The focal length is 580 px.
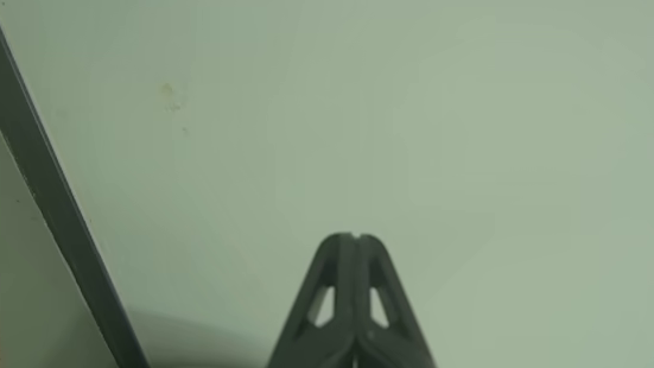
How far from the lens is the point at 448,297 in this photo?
2.318 ft

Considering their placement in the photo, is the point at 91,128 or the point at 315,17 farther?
the point at 91,128

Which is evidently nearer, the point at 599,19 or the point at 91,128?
the point at 599,19

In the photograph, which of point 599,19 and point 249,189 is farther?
point 249,189

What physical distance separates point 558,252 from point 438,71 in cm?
26.2

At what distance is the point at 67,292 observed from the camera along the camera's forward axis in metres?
0.764

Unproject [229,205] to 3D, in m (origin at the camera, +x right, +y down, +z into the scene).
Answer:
(-0.112, 0.027, 0.682)

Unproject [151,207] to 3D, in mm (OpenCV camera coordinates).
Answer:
(-208, 28, 696)

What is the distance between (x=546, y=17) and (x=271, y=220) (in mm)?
366

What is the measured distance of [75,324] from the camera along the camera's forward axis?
779 mm

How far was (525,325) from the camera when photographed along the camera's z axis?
2.341ft

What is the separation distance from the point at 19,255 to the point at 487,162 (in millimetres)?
557

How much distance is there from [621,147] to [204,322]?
560 millimetres

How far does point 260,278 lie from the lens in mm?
728

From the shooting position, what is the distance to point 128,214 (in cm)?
70.5

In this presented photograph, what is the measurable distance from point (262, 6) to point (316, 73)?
81 millimetres

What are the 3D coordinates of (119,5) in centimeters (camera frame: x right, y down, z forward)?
(-20.1, -17.5, 58.1)

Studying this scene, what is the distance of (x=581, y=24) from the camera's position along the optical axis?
21.02 inches

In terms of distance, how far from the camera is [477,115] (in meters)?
0.591

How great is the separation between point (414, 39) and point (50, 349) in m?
0.588

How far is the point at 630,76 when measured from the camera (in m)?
0.548
